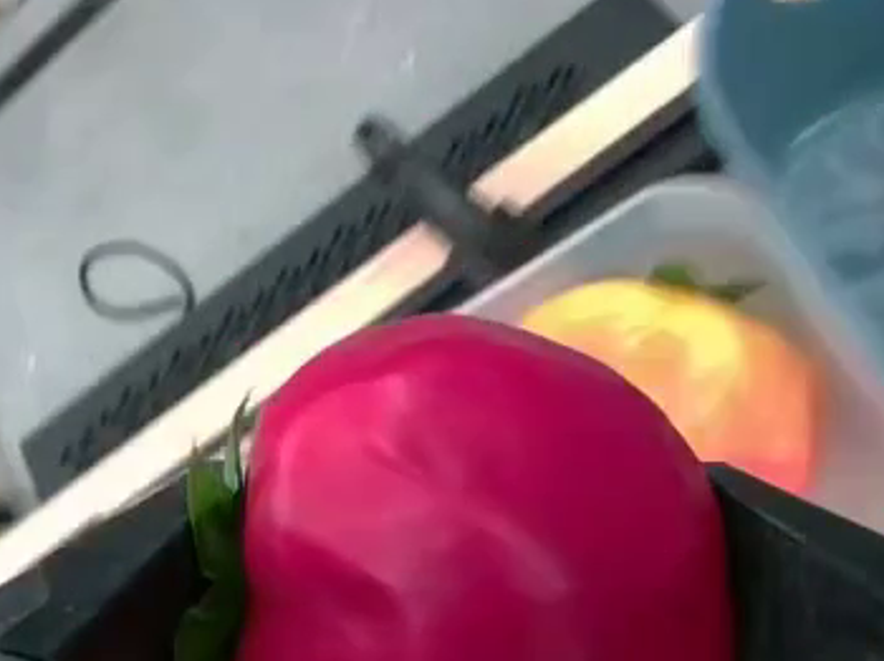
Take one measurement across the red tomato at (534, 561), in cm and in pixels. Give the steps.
Actual span ≈ 5.2 cm
Opposite edges: (243, 561), (723, 561)
Apparent span = 723 - 243 = 480 px
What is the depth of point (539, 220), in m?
0.237
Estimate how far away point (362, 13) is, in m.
1.275
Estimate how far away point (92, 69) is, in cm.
145.5
